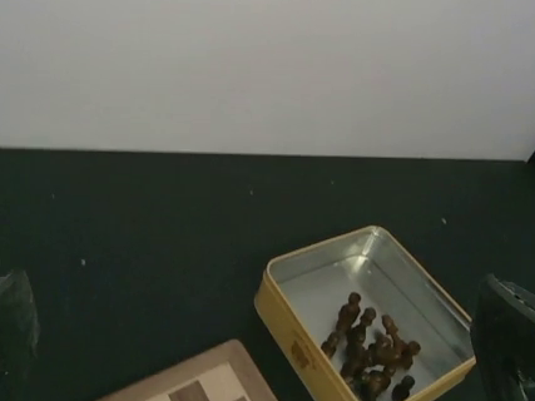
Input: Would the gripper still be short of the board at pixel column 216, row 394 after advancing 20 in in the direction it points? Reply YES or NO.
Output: NO
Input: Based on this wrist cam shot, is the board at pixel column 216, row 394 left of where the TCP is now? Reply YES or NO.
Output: YES
